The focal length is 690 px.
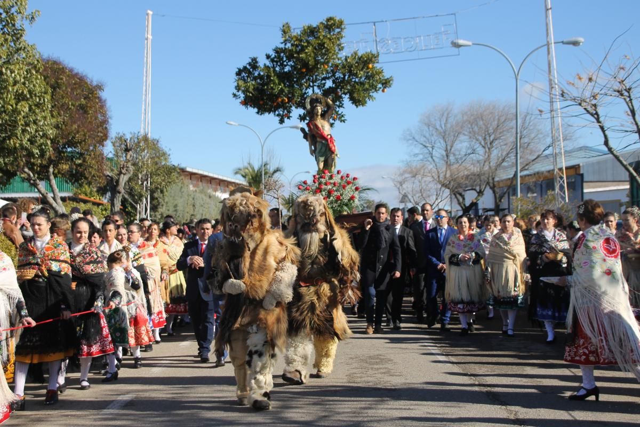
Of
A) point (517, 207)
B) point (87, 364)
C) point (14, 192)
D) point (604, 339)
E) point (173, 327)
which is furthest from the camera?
point (14, 192)

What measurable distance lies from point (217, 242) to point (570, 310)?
3.55 metres

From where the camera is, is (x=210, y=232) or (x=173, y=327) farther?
(x=173, y=327)

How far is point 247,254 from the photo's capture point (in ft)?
21.5

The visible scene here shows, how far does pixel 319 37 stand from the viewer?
61.6ft

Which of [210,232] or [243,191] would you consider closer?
[243,191]

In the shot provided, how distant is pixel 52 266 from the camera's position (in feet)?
22.5

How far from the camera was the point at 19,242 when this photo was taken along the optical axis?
27.8 feet

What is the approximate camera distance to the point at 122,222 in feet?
39.2

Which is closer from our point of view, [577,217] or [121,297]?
[577,217]

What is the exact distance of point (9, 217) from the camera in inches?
349

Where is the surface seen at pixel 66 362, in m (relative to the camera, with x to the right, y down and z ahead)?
(-2.77, 1.62, 7.49)

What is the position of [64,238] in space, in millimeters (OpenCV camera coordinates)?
(-2907, 289, 7809)

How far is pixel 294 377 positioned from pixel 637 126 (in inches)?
311

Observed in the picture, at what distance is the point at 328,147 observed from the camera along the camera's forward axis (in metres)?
16.2

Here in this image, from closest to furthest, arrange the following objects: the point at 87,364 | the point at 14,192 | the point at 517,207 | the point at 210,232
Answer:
1. the point at 87,364
2. the point at 210,232
3. the point at 517,207
4. the point at 14,192

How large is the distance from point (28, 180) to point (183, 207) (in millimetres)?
20643

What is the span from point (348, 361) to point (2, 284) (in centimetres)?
450

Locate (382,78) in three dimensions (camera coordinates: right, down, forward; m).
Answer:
(1.78, -3.86, 19.59)

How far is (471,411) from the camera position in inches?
245

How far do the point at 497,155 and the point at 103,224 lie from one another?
122ft

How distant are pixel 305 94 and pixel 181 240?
23.6 ft

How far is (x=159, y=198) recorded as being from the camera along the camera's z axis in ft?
144
